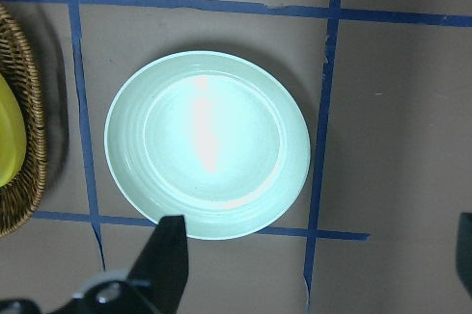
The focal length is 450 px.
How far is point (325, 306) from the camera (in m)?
0.524
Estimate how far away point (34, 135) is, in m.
0.419
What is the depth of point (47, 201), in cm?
48.6
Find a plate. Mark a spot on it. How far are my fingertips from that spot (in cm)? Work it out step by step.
Where the fingertips would meet: pixel (321, 227), depth ≈ 15.9 cm
Plate: pixel (207, 136), depth ≈ 44.5 cm
Forward = object depth − fingertip depth = 44.5 − 15.9 = 28.6 cm
Right of the fingertips ≈ -9.2 cm
Down from the fingertips ≈ -2.1 cm
Distance = √(forward² + right² + down²) = √(28.6² + (-9.2)² + (-2.1)²) = 30.1 cm
